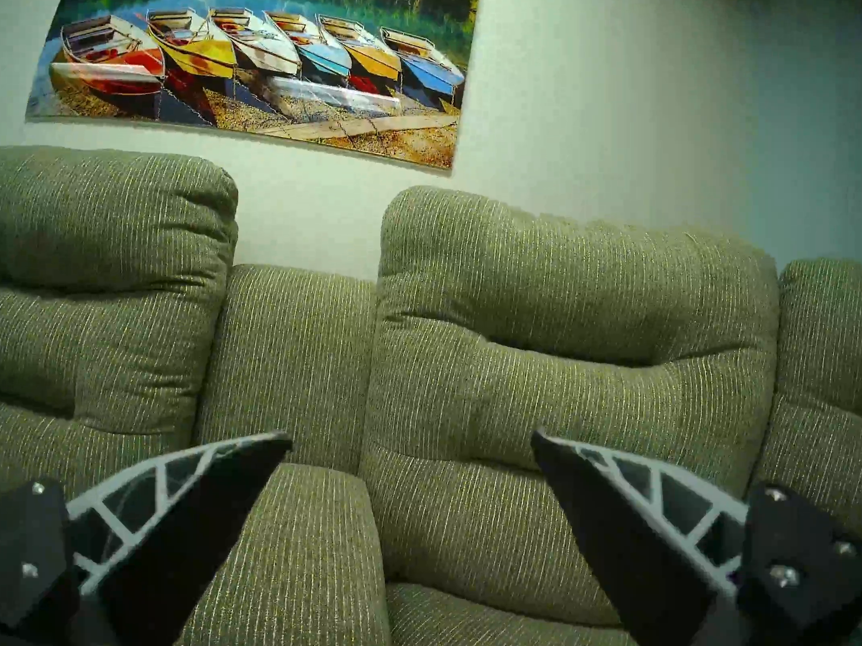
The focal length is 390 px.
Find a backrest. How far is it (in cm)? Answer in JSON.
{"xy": [630, 339], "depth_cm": 61.6}
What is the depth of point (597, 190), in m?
1.093
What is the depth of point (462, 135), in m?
1.016
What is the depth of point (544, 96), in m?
1.027
